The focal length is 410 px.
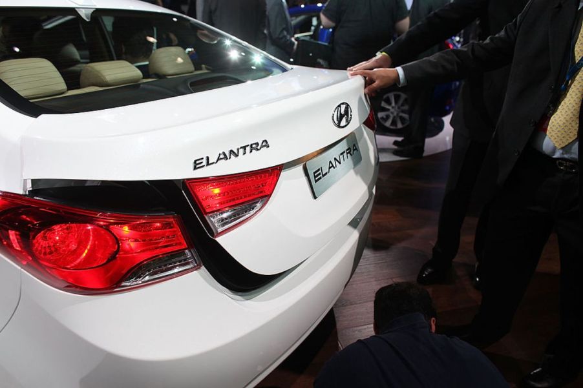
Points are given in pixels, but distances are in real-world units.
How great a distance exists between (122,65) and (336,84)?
0.89m

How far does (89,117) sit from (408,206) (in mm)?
2385

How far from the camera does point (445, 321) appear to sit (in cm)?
187

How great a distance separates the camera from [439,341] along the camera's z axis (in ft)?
2.73

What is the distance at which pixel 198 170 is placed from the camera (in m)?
0.86

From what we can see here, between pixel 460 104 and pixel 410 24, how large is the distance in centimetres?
214

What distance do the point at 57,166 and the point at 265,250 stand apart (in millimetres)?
472

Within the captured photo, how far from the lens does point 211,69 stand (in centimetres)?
197

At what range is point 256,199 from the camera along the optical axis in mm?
955

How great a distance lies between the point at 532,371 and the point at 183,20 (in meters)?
2.11

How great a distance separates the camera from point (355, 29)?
11.4 feet

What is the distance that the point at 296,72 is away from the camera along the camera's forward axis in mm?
1594

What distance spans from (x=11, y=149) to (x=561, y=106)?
1.43 metres

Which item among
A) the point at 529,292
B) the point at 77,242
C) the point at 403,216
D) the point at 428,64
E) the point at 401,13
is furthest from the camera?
the point at 401,13

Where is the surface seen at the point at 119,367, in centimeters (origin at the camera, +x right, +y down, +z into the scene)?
(-35, 35, 84)

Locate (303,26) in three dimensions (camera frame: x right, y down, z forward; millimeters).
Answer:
(156, -2191, 5406)

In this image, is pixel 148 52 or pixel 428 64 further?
pixel 148 52

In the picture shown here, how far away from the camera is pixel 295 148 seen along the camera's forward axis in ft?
3.36

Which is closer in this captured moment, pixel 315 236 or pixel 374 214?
pixel 315 236

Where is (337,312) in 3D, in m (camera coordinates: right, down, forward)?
(0.21, 0.54, 1.87)

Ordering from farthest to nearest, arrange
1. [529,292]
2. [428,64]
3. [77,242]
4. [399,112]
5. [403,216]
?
[399,112], [403,216], [529,292], [428,64], [77,242]

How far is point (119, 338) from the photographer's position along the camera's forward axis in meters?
0.83
